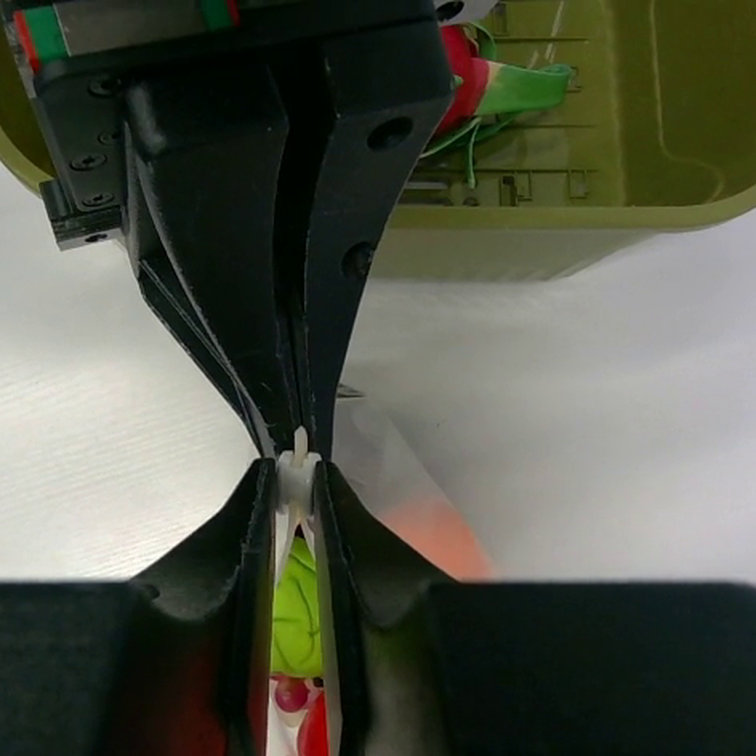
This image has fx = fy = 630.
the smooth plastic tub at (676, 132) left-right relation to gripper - right
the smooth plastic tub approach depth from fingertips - 27.7 cm
